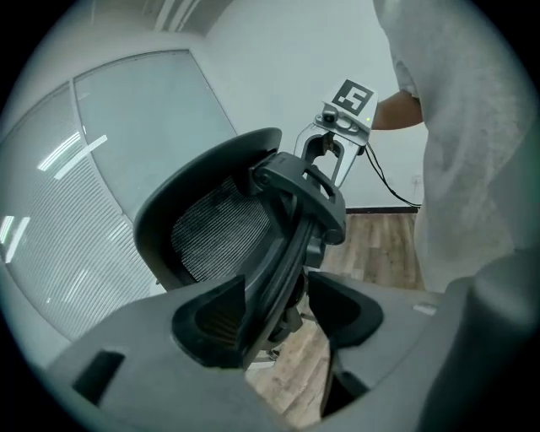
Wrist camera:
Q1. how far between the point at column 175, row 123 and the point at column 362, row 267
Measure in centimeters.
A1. about 191.9 cm

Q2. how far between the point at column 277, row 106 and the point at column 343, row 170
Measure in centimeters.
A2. about 122.1 cm

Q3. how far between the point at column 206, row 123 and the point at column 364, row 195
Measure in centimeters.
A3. about 173.9 cm

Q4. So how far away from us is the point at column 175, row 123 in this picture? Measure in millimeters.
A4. about 710 mm

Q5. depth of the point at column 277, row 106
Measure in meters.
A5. about 0.984 m

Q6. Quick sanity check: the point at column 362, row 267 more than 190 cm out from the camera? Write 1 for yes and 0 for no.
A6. 0

